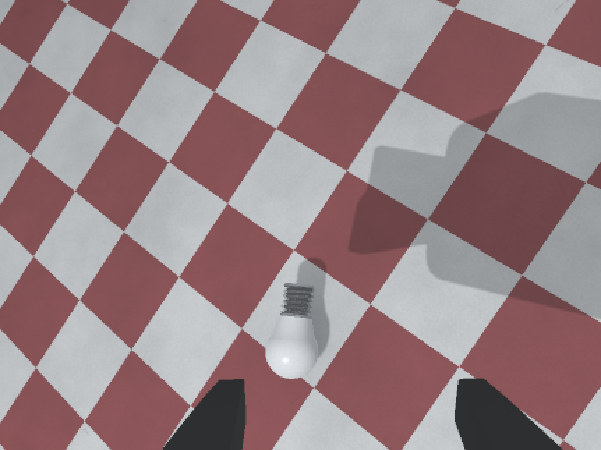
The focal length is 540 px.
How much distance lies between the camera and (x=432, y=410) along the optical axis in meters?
0.215

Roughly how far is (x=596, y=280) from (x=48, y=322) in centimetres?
26.9

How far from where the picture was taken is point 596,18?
0.741ft

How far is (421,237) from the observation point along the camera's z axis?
232 mm

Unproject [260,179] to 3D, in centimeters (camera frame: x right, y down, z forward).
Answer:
(-2.0, -2.2, 26.6)

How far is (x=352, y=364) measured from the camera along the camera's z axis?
23.0 centimetres

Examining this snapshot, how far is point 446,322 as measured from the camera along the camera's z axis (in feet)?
0.722

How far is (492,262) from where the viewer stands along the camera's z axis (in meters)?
0.219

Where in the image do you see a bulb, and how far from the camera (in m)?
[293, 335], 0.222 m

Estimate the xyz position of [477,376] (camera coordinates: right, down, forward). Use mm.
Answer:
(70, 61, 211)

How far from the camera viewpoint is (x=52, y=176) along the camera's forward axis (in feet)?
1.039

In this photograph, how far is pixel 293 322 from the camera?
0.736 ft

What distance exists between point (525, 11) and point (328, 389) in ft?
0.607
